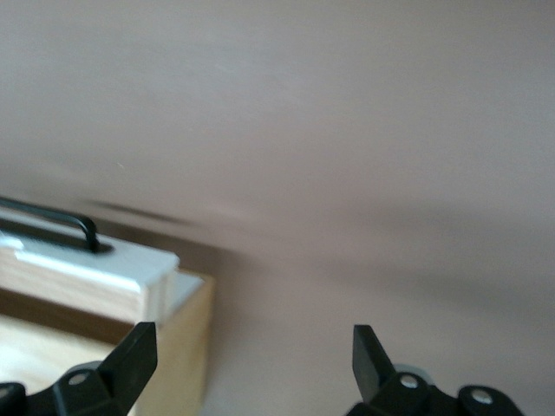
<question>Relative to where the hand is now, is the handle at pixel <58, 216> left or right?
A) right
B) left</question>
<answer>B</answer>
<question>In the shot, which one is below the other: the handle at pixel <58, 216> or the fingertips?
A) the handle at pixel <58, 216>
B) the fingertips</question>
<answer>B</answer>
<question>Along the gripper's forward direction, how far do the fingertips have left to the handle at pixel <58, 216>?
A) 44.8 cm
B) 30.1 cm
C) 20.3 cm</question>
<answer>C</answer>
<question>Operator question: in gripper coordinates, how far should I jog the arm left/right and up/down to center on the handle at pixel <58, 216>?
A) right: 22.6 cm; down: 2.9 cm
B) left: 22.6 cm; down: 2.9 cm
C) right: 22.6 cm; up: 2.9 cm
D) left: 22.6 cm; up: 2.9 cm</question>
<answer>D</answer>
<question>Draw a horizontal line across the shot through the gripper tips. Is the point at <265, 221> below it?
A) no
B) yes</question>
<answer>A</answer>
